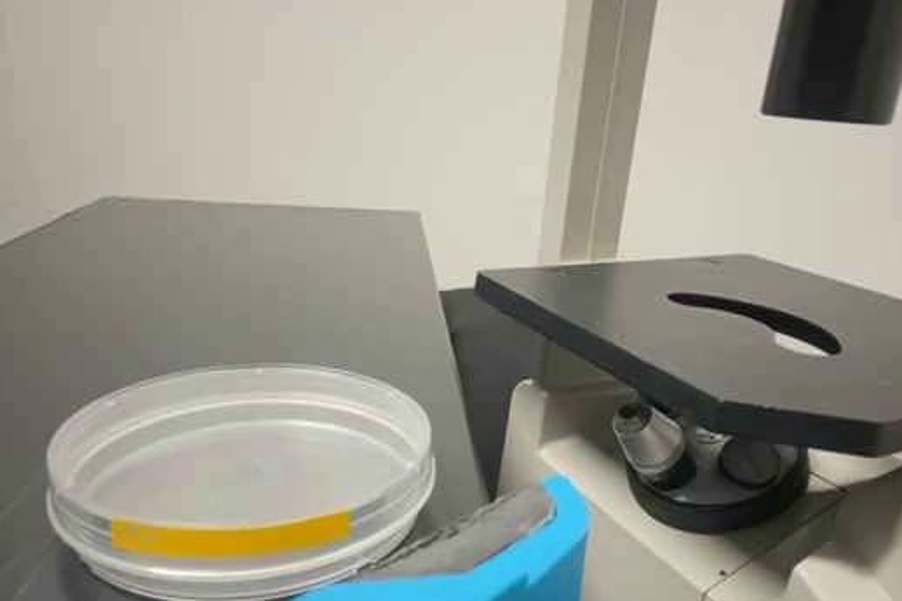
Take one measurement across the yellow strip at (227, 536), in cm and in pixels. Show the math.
Real size ~ 4.6 cm
Edges: (112, 540), (349, 532)
Size in the image = sqrt((349 - 112)**2 + (540 - 532)**2) = 237 px
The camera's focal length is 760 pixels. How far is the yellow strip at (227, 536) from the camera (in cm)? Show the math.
Depth = focal length * real size / size in the image = 760 * 4.6 / 237 = 14.8 cm
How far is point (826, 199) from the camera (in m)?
0.894
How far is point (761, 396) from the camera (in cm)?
22.5
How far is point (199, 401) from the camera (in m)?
0.223
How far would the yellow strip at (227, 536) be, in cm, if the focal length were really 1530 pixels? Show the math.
Depth = focal length * real size / size in the image = 1530 * 4.6 / 237 = 29.7 cm
